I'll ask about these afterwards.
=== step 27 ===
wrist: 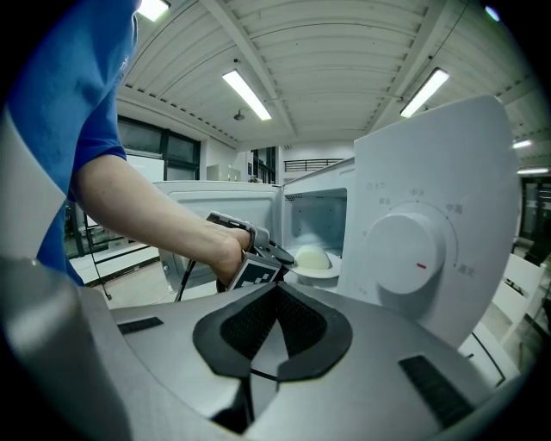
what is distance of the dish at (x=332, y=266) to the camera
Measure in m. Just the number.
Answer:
0.27
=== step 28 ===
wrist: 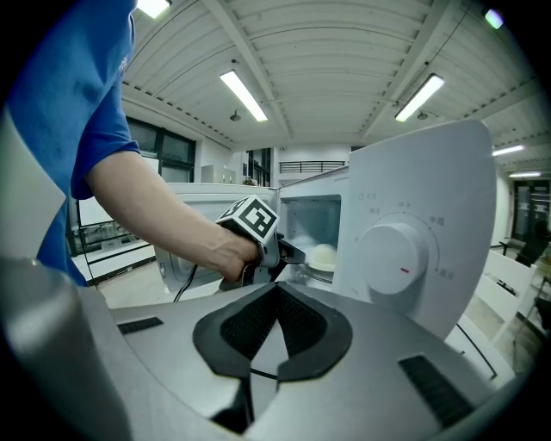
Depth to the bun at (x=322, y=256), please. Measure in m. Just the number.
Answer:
0.31
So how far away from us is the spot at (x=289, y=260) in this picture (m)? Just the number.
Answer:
0.24
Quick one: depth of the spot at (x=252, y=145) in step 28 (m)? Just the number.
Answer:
3.61
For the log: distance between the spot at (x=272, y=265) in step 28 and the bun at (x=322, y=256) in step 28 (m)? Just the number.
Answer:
0.17
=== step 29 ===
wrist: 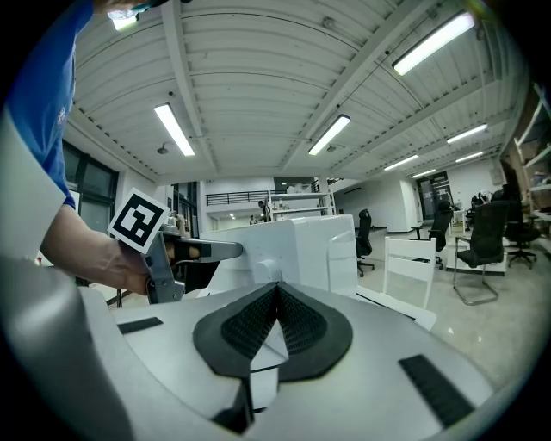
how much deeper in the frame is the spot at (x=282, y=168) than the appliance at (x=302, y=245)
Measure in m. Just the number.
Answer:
3.49
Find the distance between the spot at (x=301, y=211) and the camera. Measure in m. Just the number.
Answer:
3.49
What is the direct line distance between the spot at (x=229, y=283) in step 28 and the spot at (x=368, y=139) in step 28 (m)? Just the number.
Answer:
4.10
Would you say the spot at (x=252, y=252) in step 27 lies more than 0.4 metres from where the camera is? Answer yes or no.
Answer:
No
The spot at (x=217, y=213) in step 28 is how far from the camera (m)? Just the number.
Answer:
0.30
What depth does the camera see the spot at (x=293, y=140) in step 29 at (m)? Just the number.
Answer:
2.66
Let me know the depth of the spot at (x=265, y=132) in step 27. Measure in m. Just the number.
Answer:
3.20
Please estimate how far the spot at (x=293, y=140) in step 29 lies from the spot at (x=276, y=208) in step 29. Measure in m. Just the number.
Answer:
1.67
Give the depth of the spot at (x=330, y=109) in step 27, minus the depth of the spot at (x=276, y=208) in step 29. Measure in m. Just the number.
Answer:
-1.22
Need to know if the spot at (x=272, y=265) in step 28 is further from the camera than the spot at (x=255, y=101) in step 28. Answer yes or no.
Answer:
No
